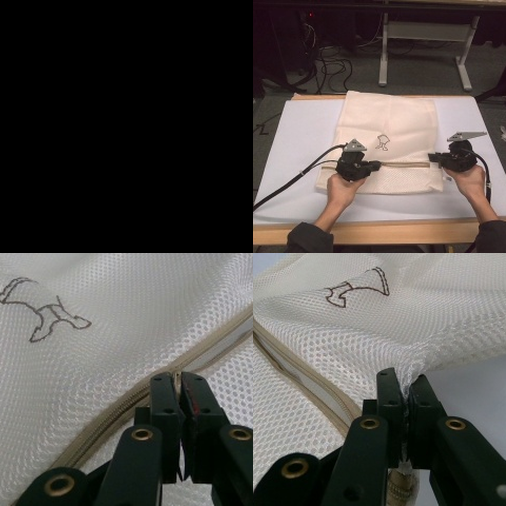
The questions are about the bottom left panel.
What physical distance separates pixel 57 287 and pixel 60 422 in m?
0.144

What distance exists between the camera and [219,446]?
67 mm

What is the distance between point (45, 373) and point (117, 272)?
0.127 meters

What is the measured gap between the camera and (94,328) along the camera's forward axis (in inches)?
8.65

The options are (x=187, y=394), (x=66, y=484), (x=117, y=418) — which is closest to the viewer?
(x=66, y=484)

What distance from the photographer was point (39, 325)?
0.708 feet

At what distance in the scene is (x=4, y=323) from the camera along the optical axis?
209 mm

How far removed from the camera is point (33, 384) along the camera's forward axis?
0.184 meters

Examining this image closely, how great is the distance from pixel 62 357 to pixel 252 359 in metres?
0.134

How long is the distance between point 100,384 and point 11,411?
0.070 m

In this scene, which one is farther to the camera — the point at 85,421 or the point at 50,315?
the point at 50,315

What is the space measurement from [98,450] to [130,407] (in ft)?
0.096

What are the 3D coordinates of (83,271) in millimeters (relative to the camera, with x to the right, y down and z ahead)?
(-42, -105, 252)

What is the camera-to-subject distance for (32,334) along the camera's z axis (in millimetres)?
210

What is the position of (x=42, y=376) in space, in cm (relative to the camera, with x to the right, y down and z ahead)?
(-5.8, -0.2, 18.4)

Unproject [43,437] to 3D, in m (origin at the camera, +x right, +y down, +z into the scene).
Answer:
(-0.047, 0.033, 0.151)

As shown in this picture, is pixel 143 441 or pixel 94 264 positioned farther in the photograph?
pixel 94 264

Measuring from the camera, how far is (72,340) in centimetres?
21.0

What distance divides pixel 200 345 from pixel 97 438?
8.3cm

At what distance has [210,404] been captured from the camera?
0.081 m

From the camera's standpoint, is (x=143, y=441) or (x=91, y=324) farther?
(x=91, y=324)

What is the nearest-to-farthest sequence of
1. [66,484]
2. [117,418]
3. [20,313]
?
[66,484]
[117,418]
[20,313]

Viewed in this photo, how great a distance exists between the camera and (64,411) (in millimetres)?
153
